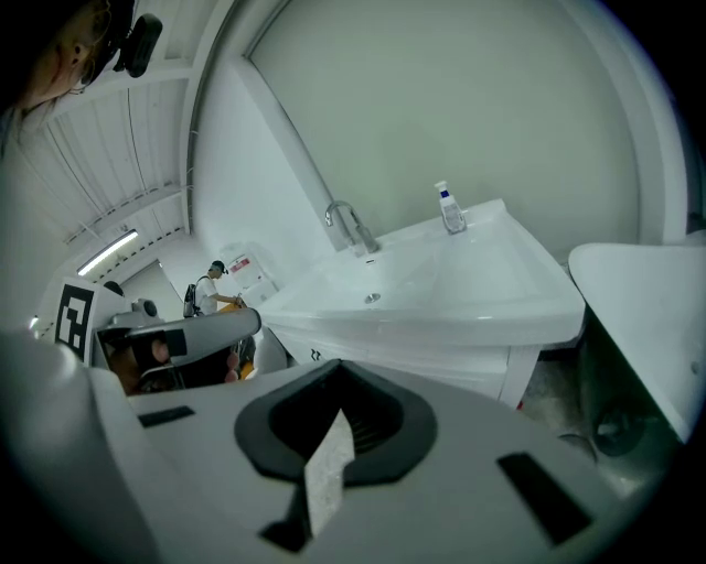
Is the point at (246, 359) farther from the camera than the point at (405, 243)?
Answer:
Yes.
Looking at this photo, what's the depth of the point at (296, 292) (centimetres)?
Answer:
The picture puts the point at (296, 292) at a depth of 72 cm.
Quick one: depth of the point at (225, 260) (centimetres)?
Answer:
The camera's distance to the point at (225, 260) comes out to 134 cm.
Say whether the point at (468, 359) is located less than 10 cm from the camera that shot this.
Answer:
No.
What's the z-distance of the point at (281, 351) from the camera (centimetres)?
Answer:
The estimated depth of the point at (281, 351) from the camera is 144 cm.
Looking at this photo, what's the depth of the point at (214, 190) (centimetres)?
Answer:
Looking through the camera, the point at (214, 190) is about 131 cm away.
